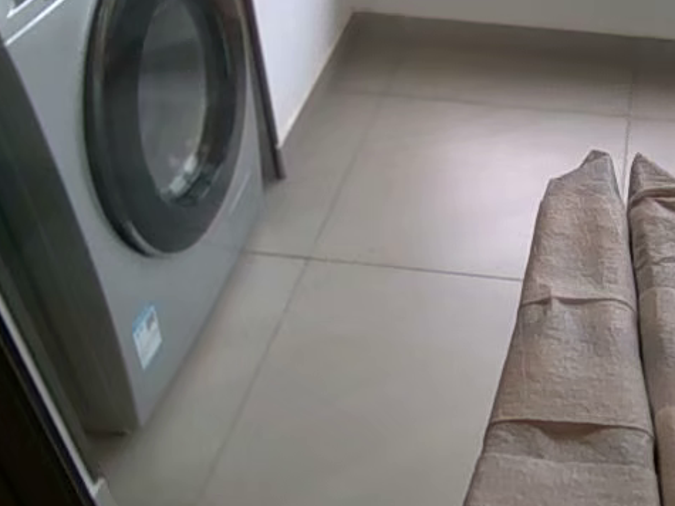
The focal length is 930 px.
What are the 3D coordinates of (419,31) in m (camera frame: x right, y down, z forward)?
(0.199, -0.515, 2.182)

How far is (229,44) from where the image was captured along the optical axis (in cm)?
153.2

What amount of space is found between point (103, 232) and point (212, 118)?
322 millimetres

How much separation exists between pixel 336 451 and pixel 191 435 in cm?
22.7

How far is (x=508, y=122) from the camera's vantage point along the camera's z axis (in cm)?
192.9

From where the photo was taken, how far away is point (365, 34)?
86.53 inches

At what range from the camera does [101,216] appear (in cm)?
125.7

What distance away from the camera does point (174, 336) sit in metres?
1.506

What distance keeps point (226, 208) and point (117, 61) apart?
0.429 metres

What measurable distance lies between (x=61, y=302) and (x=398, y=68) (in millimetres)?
1062

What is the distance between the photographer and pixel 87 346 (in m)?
1.344

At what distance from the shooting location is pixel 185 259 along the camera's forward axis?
1483mm

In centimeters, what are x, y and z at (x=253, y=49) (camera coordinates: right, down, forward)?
(-13.5, -34.9, 166.3)

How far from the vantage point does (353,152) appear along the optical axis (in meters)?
1.910

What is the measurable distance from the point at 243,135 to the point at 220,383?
41.6 cm

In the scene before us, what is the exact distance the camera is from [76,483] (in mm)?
1146

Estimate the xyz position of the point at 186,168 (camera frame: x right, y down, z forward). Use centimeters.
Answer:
(-21.2, -12.2, 144.6)

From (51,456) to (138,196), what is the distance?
36.1 cm
